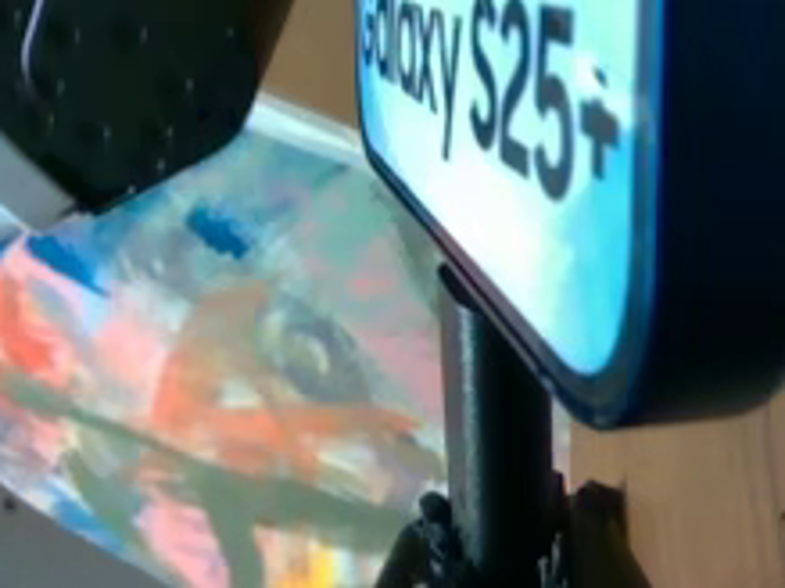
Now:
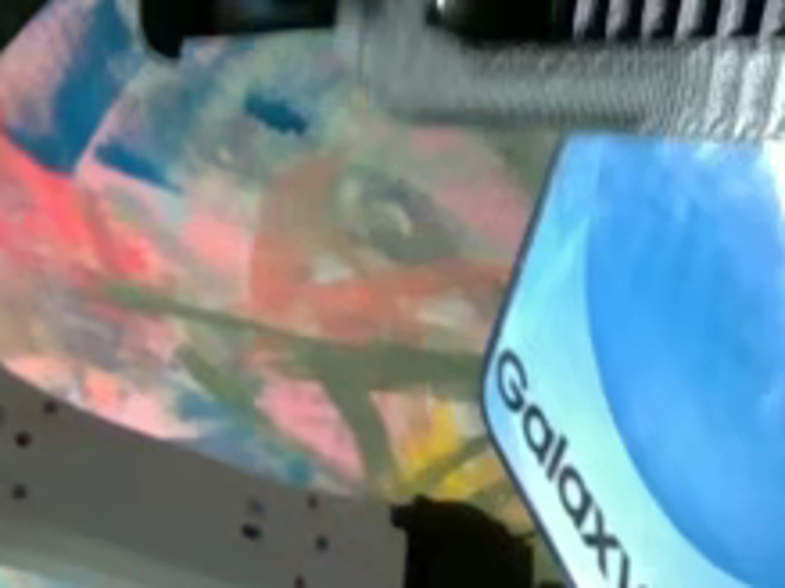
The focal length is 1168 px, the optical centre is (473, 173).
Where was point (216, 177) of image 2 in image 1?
[144, 286]
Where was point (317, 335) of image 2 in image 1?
[211, 460]
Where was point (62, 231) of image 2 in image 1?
out of view
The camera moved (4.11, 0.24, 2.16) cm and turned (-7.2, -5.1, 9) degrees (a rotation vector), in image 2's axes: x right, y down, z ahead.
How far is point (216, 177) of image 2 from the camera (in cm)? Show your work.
Same point in image 1: (144, 286)
Lens distortion: small
With the camera's turn undone = (144, 286) rotated by (7.2, 5.1, -9) degrees = (265, 179)
Shift in x = 265 - 216 = 49 px
Pixels from centre = 265 - 473 = -208 px
Depth = (focal length * move right - pixels from centre * move ahead) / shift = (1168 * 4.11 - (-208) * 2.16) / 49 = (4800.48 - (-449.28)) / 49 = 5249.76 / 49 = 107.1 cm
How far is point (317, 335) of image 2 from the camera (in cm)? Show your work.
Same point in image 1: (211, 460)
Lens distortion: small
With the camera's turn undone = (211, 460) rotated by (7.2, 5.1, -9) degrees = (358, 334)
Shift in x = 358 - 317 = 41 px
Pixels from centre = 358 - 473 = -115 px
Depth = (focal length * move right - pixels from centre * move ahead) / shift = (1168 * 4.11 - (-115) * 2.16) / 41 = (4800.48 - (-248.4)) / 41 = 5048.88 / 41 = 123.1 cm
